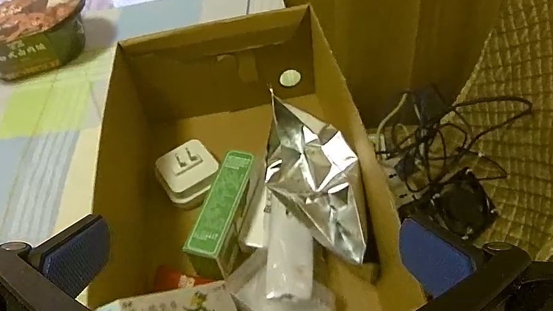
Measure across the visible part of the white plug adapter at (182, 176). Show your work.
True span ≈ 6.1 cm
Edges: (164, 189), (214, 157)
Span in the image = √((214 − 164)² + (189 − 157)²) = 59 px
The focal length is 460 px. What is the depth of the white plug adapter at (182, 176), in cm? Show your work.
Distance from the camera = focal length × true span ÷ span in the image = 460 × 6.1 ÷ 59 = 47.6 cm
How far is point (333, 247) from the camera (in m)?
0.339
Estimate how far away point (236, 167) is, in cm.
42.5
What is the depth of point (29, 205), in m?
0.493
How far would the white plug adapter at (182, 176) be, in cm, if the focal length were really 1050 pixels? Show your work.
Distance from the camera = focal length × true span ÷ span in the image = 1050 × 6.1 ÷ 59 = 108.6 cm
